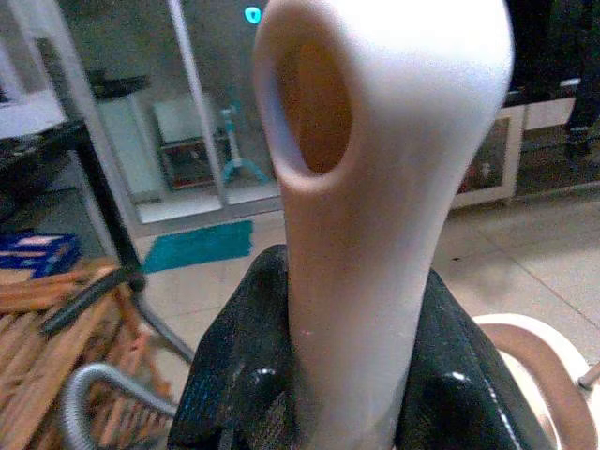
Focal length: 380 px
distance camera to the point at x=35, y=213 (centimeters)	101
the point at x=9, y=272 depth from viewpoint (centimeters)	79
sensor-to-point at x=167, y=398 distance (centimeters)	77
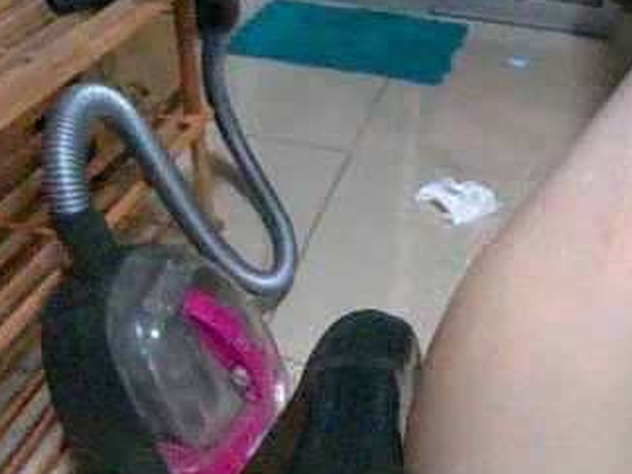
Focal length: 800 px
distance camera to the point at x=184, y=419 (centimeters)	71
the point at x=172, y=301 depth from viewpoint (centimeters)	74
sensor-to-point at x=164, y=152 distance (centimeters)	83
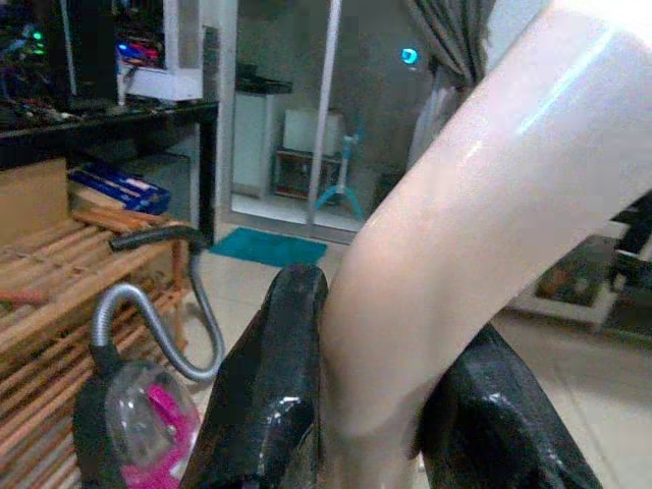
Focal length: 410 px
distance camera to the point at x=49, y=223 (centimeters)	88
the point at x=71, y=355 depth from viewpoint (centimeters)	79
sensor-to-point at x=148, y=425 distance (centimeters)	72
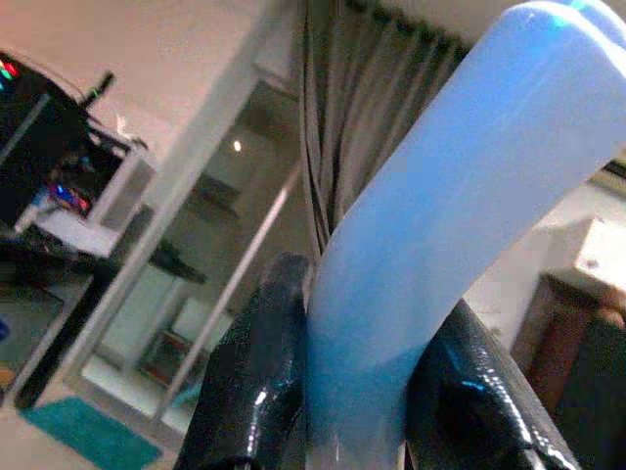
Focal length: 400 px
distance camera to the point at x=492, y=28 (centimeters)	7
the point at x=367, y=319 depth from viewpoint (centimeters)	6
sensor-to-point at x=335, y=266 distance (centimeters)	7
